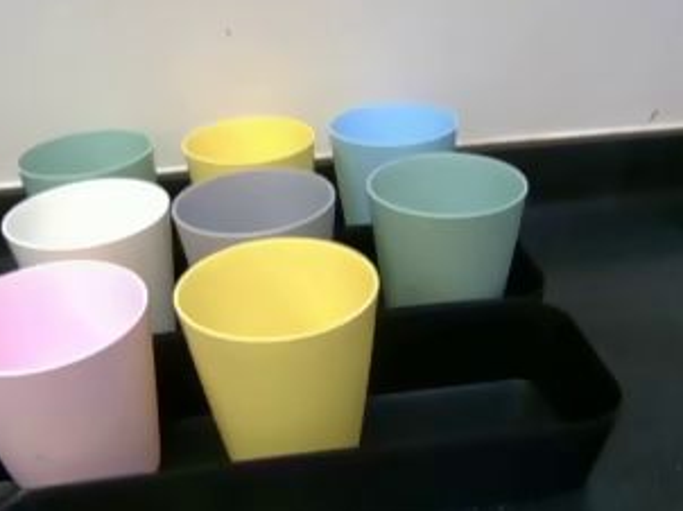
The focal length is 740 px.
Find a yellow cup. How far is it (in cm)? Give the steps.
Position in the image: (279, 295)
Opposite edges: (270, 241), (297, 451)
Apparent size = sqrt((297 - 270)^2 + (451 - 241)^2) = 212 px
Real size: about 8.5 cm
Distance from the camera = focal length * real size / apparent size = 740 * 8.5 / 212 = 29.7 cm
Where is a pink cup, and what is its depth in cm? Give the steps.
Position in the image: (41, 335)
Opposite edges: (32, 267), (60, 482)
Apparent size = sqrt((60 - 32)^2 + (482 - 267)^2) = 217 px
Real size: about 8.6 cm
Distance from the camera = focal length * real size / apparent size = 740 * 8.6 / 217 = 29.3 cm
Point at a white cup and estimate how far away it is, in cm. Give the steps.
Position in the image: (98, 218)
Opposite edges: (18, 260), (171, 253)
Apparent size = sqrt((171 - 18)^2 + (260 - 253)^2) = 153 px
Real size: about 6.6 cm
Distance from the camera = focal length * real size / apparent size = 740 * 6.6 / 153 = 31.9 cm
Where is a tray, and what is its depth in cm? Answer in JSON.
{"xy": [494, 394], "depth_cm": 34.9}
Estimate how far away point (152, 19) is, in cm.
42.8
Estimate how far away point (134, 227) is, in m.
0.351
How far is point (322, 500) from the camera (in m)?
0.276
